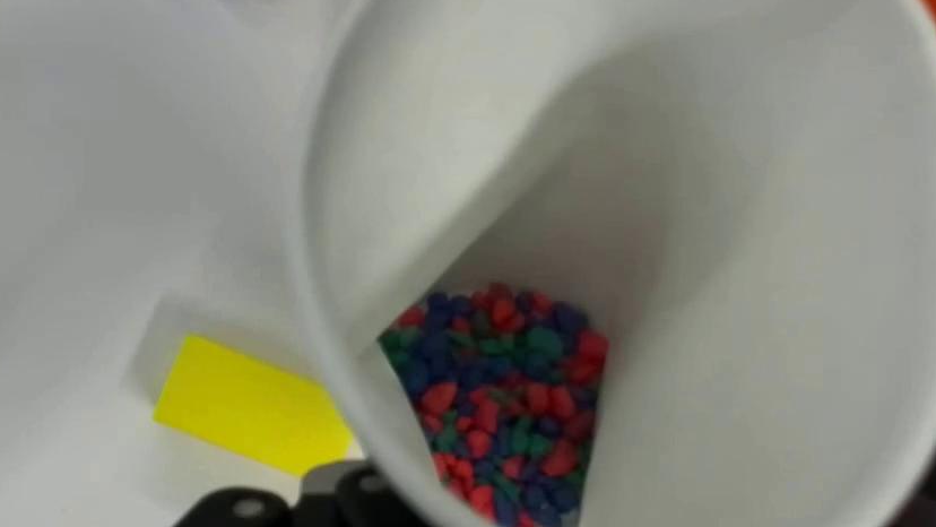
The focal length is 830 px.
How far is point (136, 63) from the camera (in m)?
0.270
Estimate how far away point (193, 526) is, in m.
0.108
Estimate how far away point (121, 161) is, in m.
0.270
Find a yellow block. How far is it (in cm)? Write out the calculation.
Location: (234, 403)
Opposite edges: (170, 375), (348, 447)
Size in the image = sqrt((348 - 170)^2 + (447 - 375)^2) = 192 px
Physical size ≈ 5.8 cm
Depth = focal length * physical size / size in the image = 830 * 5.8 / 192 = 25.1 cm
